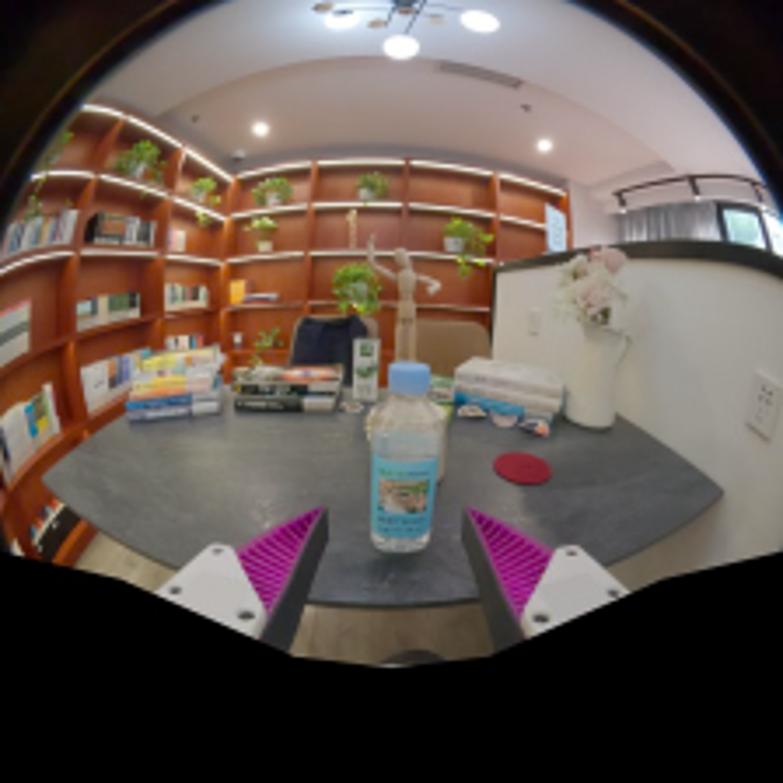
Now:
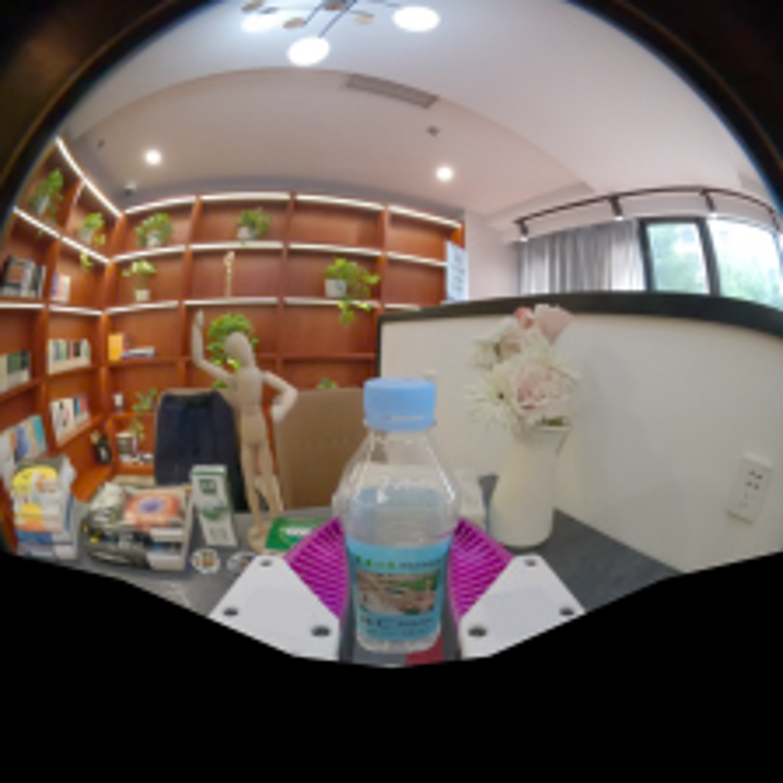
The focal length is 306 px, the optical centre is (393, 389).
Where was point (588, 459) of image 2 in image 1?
[645, 372]
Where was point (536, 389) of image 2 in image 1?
[593, 293]
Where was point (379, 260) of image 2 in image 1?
[492, 221]
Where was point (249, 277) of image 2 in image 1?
[372, 233]
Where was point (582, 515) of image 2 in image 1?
[639, 421]
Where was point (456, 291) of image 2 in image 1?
[555, 247]
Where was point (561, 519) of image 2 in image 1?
[623, 422]
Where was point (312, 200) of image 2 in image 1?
[426, 166]
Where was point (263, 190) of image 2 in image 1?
[378, 156]
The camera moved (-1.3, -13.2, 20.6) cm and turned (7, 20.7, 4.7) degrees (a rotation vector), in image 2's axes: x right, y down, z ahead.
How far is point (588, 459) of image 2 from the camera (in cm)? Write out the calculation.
Match in image 1: (645, 372)
Lens distortion: too large to triangulate
Estimated depth ~ 46.3 cm
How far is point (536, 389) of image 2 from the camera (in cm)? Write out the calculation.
Match in image 1: (593, 293)
Lens distortion: too large to triangulate
Estimated depth ~ 34.7 cm
